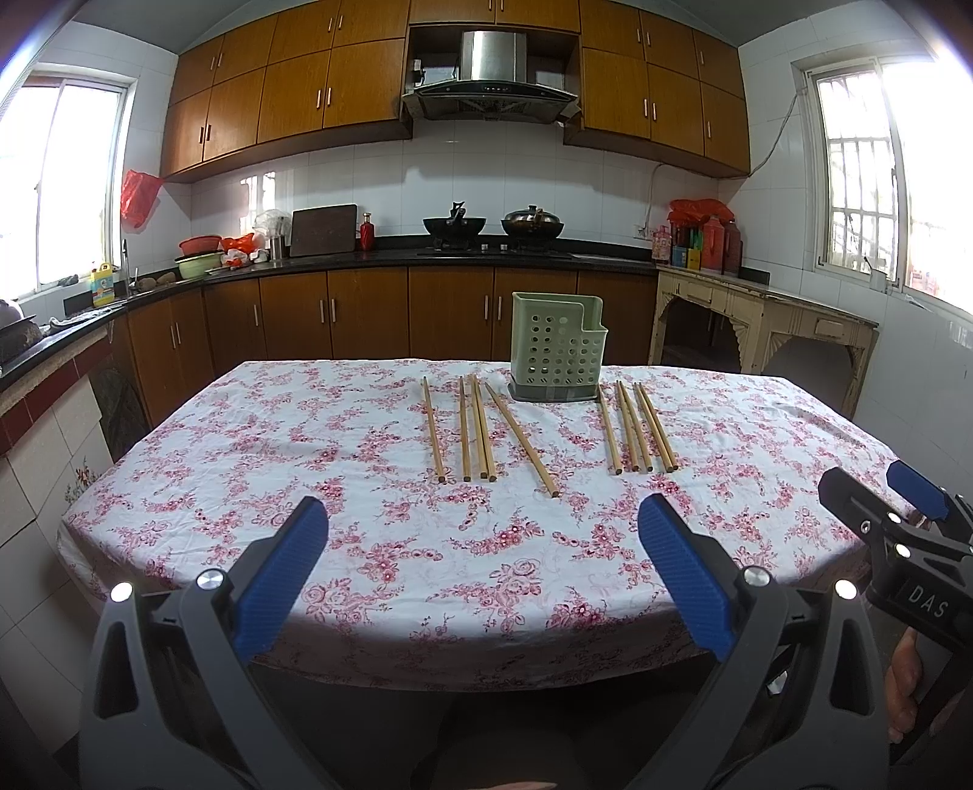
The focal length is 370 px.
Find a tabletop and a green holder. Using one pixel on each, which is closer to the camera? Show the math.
Tabletop: pixel (365, 546), depth ≈ 26.5 cm
Green holder: pixel (557, 349), depth ≈ 49.7 cm
Comparison: 26.5 < 49.7
Closer to the camera: tabletop
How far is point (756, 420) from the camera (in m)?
0.492
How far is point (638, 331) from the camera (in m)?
1.713
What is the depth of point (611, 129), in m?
1.473
